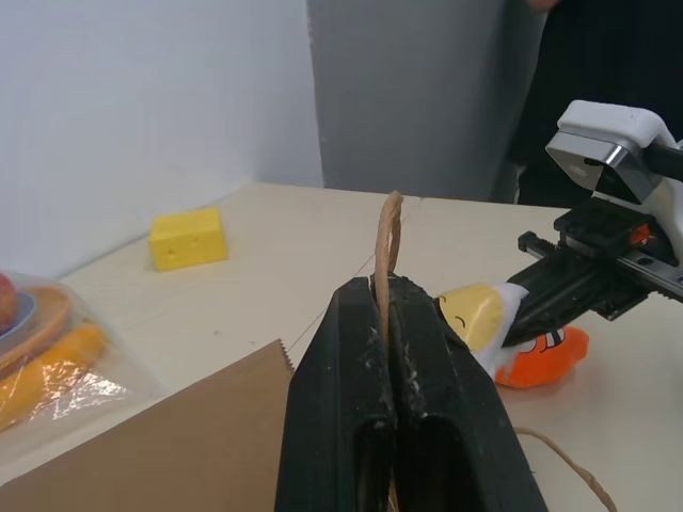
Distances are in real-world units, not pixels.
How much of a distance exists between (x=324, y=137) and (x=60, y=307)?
2.579 feet

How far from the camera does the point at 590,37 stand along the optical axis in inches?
33.58

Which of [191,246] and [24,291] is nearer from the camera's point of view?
[24,291]

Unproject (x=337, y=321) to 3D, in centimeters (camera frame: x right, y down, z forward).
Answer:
(-0.1, 1.1, 7.1)

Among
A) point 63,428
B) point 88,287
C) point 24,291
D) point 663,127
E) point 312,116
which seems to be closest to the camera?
point 663,127

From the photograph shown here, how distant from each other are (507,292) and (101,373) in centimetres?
36.5

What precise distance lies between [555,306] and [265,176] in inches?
31.63

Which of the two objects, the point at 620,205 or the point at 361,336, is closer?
the point at 361,336

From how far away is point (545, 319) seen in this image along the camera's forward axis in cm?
19.9

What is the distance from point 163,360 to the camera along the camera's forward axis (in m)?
0.416

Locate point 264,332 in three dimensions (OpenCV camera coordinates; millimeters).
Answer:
(-81, 77, 444)

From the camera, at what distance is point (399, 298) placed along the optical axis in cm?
7.7

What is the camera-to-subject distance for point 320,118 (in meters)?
1.059

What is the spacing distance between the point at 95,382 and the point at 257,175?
608 millimetres

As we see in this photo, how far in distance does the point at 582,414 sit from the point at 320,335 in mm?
325

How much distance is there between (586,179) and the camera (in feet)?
0.623

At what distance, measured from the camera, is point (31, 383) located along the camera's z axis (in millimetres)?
359

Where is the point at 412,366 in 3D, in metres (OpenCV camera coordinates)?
(0.010, 0.016, 0.062)

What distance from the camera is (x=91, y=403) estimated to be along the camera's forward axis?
36.1cm

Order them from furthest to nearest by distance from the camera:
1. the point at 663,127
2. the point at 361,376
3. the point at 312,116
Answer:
the point at 312,116
the point at 663,127
the point at 361,376

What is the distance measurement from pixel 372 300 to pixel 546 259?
7.07 inches

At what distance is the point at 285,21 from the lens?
0.884m

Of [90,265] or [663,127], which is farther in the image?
[90,265]
